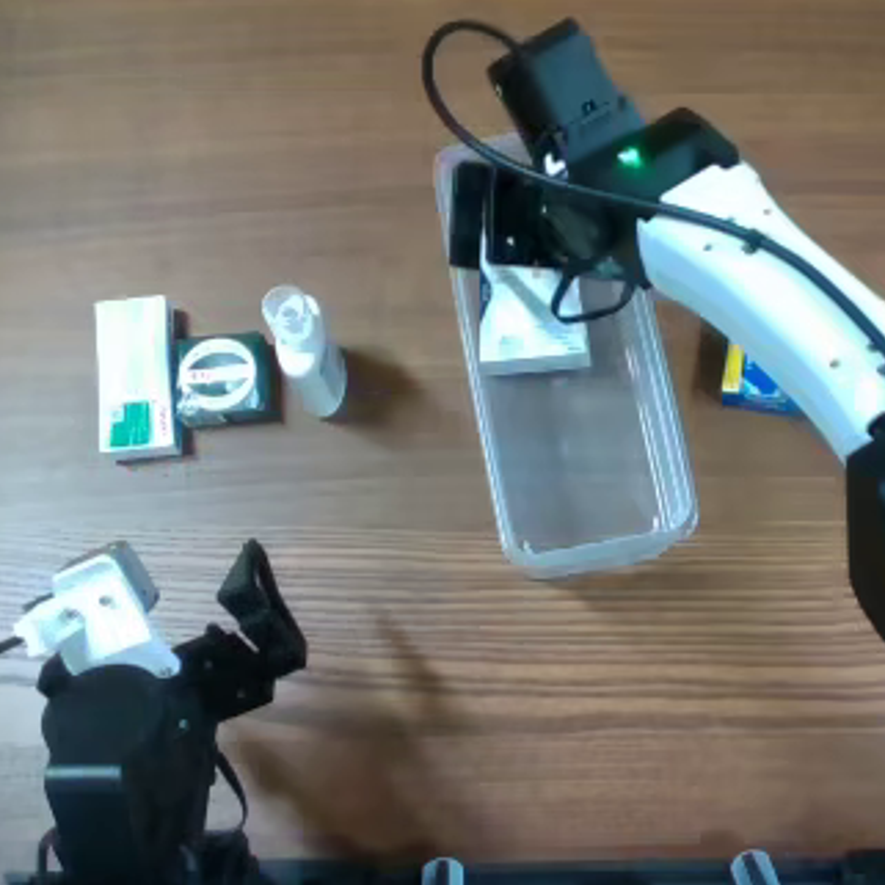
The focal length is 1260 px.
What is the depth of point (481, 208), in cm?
80.6
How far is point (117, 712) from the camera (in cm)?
59.2
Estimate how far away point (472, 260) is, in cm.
81.3
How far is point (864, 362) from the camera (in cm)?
52.7
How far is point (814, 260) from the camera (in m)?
0.568
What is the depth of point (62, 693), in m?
0.602
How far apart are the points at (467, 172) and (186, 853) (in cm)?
43.4
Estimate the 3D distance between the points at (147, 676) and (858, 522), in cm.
34.4
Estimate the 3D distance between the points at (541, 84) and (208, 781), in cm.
41.2
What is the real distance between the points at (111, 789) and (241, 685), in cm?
15.3
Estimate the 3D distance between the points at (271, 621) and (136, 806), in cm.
15.1
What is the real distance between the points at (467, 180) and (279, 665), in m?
0.322
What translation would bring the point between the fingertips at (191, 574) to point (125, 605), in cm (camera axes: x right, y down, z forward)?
-4.3, 1.9, 0.2
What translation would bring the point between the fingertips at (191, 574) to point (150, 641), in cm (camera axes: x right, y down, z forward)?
-0.1, 3.0, -7.7
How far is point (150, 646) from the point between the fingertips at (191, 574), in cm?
8.6
